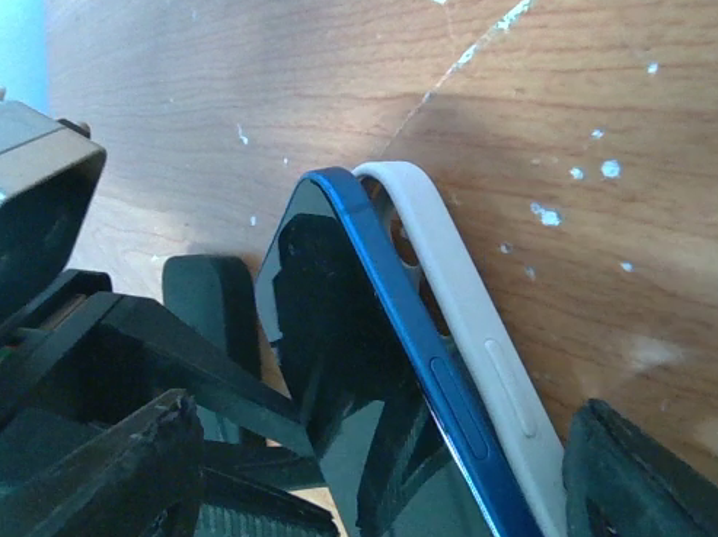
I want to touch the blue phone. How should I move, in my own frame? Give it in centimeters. Roughly 0.8 centimeters right, 2.5 centimeters down and 0.4 centimeters forward.
